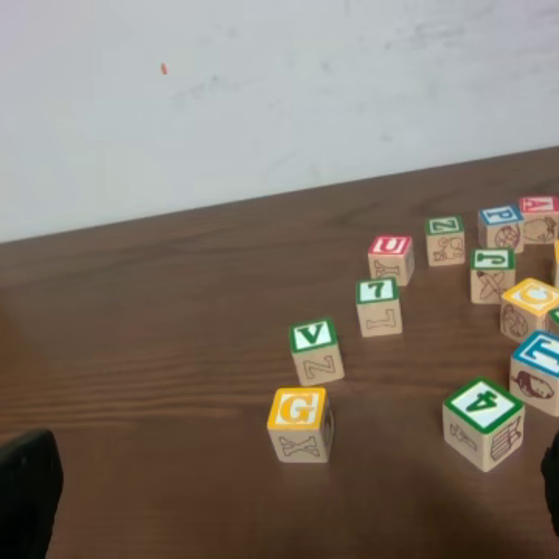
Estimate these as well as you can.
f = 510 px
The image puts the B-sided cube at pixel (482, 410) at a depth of 256 mm.
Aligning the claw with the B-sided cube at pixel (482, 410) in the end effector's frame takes 95 mm right and 100 mm down.
